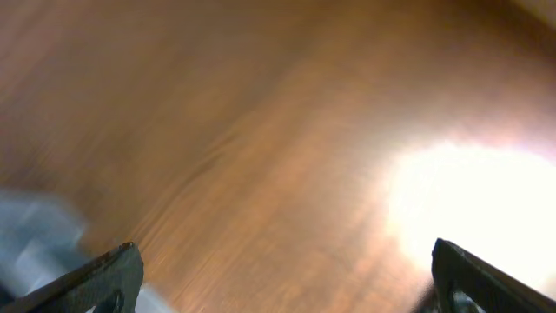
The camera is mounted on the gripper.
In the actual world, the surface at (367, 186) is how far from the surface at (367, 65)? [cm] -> 16
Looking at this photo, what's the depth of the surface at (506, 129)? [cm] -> 37
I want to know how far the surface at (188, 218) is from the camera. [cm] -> 36
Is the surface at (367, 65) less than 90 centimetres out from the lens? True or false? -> True.
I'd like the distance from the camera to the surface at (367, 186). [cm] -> 36
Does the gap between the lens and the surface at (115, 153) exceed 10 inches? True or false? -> True.
